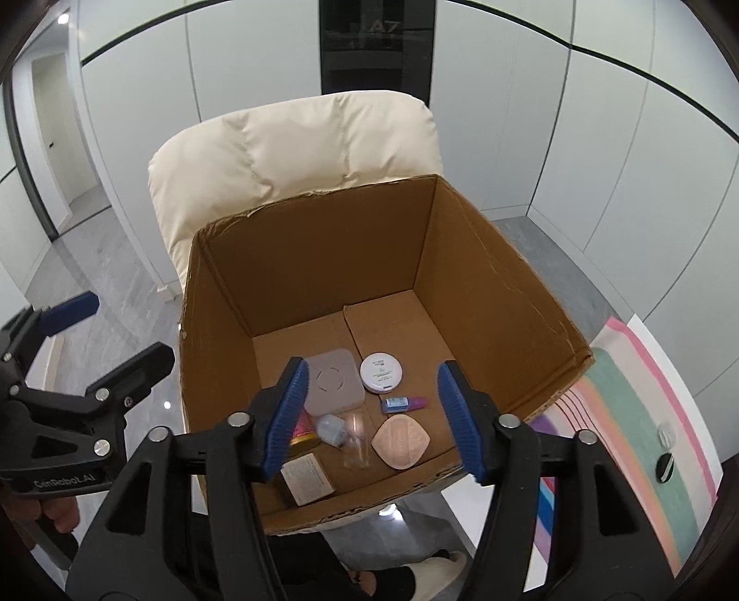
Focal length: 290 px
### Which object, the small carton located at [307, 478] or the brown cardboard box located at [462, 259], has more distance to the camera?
Given the small carton located at [307, 478] and the brown cardboard box located at [462, 259], the farther one from the lens is the brown cardboard box.

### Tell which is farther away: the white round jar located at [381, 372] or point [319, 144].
Out of the white round jar located at [381, 372] and point [319, 144], the one further from the camera is point [319, 144].

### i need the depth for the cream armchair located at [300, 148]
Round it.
The cream armchair located at [300, 148] sits 41cm from the camera.

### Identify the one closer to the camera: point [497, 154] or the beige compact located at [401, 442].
Of point [497, 154] and the beige compact located at [401, 442], the shallower in depth is the beige compact located at [401, 442].

